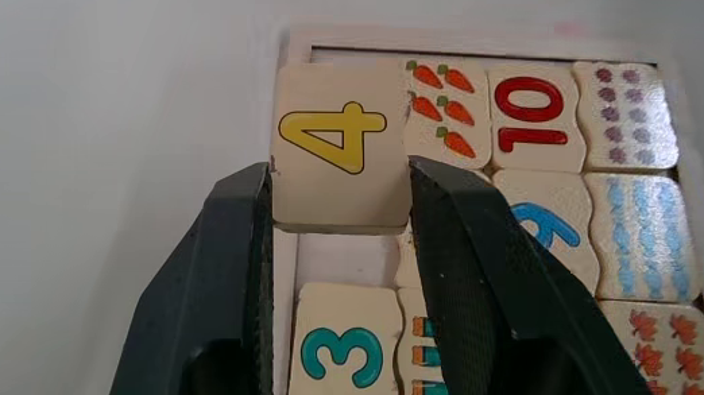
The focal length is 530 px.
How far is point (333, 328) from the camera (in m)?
0.14
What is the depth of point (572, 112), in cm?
16.4
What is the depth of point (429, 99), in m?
0.17
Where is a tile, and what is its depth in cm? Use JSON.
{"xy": [348, 325], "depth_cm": 14.3}
